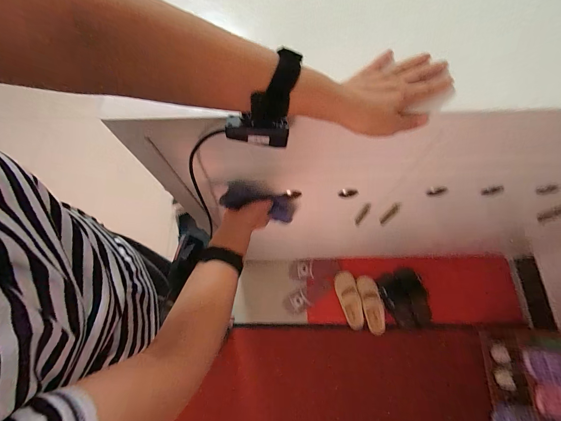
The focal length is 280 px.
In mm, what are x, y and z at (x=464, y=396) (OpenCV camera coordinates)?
(731, 739, 1095)

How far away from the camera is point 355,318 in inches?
42.47

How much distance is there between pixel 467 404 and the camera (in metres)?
1.08

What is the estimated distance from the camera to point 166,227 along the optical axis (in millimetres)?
760

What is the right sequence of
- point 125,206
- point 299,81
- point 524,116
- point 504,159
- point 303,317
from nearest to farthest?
point 299,81 → point 524,116 → point 504,159 → point 125,206 → point 303,317

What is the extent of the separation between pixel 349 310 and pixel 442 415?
58.3cm

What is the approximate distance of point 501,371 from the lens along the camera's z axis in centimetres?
97.7

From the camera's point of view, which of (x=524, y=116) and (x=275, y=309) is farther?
(x=275, y=309)

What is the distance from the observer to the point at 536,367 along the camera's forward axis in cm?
84.9

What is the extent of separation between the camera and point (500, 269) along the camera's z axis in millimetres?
1057

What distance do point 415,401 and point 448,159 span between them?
1.23m

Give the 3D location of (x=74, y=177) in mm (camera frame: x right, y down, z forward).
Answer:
(-487, -78, 652)

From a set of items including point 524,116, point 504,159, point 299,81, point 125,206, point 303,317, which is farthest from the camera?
point 303,317

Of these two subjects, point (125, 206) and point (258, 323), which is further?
point (258, 323)

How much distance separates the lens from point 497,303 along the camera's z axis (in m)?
1.06

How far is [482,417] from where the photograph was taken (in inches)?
40.94

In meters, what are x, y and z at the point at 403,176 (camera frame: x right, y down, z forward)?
(0.209, -0.058, 0.466)

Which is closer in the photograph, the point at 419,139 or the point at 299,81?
the point at 299,81

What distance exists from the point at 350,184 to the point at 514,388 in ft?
3.36

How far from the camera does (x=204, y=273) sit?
0.36m

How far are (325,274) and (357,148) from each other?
2.686ft

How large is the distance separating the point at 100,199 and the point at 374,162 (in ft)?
2.16

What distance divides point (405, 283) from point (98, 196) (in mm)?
1151
